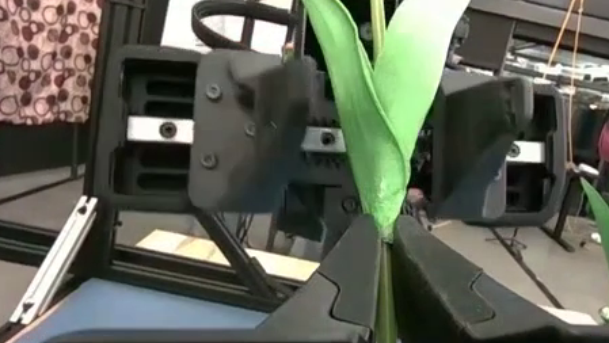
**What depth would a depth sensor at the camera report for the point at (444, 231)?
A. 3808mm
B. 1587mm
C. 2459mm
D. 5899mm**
A. 3808mm

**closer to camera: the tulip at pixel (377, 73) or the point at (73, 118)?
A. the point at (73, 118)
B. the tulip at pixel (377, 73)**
B. the tulip at pixel (377, 73)

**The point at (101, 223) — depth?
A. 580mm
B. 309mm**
A. 580mm

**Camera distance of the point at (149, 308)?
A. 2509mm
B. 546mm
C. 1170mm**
B. 546mm

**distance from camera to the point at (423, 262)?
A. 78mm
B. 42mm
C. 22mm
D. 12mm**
A. 78mm

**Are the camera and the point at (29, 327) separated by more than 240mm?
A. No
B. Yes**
B. Yes

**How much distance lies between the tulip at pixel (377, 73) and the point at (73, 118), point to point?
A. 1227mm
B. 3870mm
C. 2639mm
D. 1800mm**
B. 3870mm

